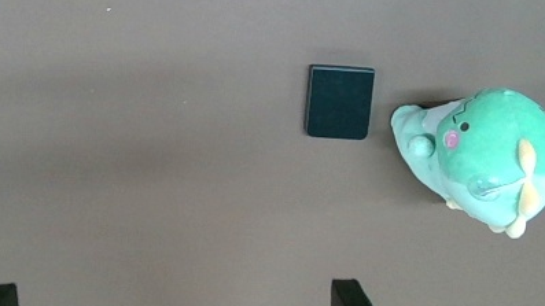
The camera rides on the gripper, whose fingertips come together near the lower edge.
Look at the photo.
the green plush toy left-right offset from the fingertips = Right: 0.249 meters.
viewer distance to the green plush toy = 0.451 meters.
